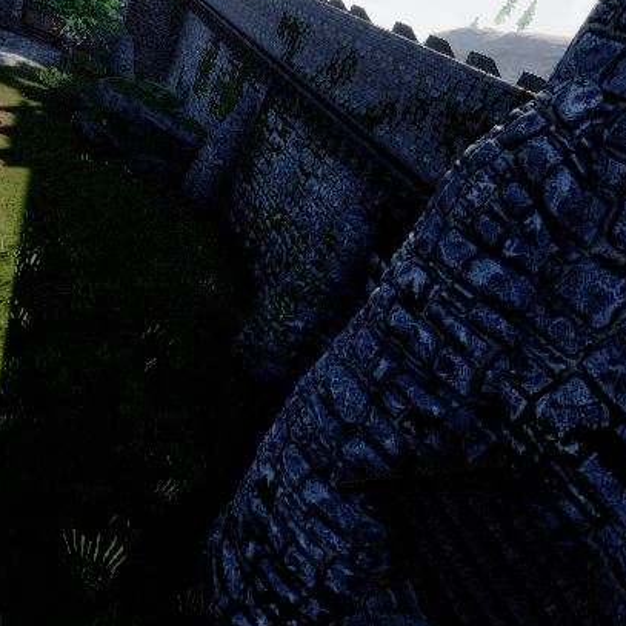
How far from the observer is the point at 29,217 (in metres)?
17.7

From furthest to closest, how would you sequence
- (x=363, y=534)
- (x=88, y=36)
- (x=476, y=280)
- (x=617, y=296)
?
(x=88, y=36) → (x=363, y=534) → (x=476, y=280) → (x=617, y=296)

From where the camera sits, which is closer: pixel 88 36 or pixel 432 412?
pixel 432 412

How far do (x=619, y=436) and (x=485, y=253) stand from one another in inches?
102

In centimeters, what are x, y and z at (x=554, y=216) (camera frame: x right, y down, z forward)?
(282, -110, 563)

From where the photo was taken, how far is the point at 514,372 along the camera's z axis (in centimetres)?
582

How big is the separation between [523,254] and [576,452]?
2.34m

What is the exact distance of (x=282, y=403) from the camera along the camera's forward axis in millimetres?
15105

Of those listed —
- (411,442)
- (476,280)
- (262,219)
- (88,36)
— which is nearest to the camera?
(476,280)

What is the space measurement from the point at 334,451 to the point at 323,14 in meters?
17.0

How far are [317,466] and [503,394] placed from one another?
3.13m

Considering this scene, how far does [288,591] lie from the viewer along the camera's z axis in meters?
7.81

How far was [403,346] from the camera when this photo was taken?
6736 millimetres

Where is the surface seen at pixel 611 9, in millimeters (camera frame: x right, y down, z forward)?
(3440, -3446, 5677)

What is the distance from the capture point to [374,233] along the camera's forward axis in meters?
14.2

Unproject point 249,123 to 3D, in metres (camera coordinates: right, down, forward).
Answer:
(-2.90, -8.97, 24.53)

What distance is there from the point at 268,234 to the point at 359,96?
276 inches

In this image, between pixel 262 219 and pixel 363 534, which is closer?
pixel 363 534

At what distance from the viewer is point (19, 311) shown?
13.4 m

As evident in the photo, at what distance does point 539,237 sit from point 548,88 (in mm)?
2018

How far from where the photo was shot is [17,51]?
3301cm

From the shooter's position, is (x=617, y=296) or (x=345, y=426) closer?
(x=617, y=296)

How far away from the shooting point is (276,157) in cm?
2129
